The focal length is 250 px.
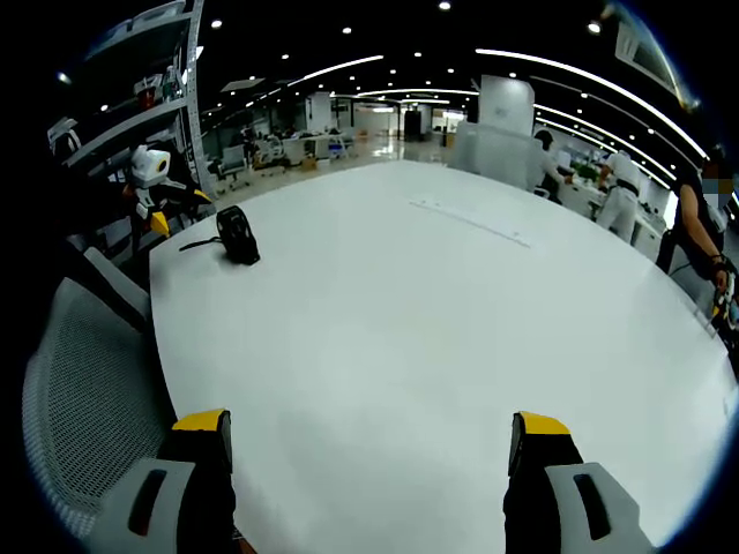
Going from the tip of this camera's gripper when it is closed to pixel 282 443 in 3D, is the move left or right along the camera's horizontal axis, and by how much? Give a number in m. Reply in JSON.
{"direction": "left", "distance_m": 0.076}

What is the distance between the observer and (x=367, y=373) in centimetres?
21.2

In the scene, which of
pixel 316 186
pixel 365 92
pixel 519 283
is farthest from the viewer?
pixel 365 92

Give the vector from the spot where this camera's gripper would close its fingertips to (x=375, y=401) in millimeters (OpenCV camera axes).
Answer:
(-2, 29, 66)

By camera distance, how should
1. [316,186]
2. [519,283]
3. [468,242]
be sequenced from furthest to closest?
1. [316,186]
2. [468,242]
3. [519,283]

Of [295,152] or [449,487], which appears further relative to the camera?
[295,152]

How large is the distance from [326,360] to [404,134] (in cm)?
611.7

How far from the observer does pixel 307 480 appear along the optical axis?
0.138 metres

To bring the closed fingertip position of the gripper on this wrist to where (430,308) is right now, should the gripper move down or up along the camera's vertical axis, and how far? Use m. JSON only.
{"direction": "up", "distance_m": 0.044}

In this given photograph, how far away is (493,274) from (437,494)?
11.33 inches

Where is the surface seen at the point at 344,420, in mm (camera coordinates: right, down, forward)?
(-23, 103, 178)

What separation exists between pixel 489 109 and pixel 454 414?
15.914 feet

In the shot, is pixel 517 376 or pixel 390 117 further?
pixel 390 117

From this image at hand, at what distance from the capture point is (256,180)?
3.459 m

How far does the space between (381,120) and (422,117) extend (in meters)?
0.979

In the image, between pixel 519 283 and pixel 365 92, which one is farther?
pixel 365 92

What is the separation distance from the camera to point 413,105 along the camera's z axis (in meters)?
4.605

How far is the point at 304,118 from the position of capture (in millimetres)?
4549

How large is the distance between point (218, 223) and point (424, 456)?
1.463 feet

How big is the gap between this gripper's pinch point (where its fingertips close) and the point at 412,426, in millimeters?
72

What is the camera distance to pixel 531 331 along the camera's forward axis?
0.790 ft

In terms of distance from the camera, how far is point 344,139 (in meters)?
4.420

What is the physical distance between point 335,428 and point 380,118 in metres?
6.359

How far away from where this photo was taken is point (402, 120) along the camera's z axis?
486.0cm

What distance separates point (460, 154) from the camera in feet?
3.377

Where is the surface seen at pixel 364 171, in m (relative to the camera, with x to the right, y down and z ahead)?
(-0.028, -0.393, 0.723)

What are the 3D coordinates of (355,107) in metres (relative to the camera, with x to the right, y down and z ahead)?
(-0.438, -4.501, 4.701)
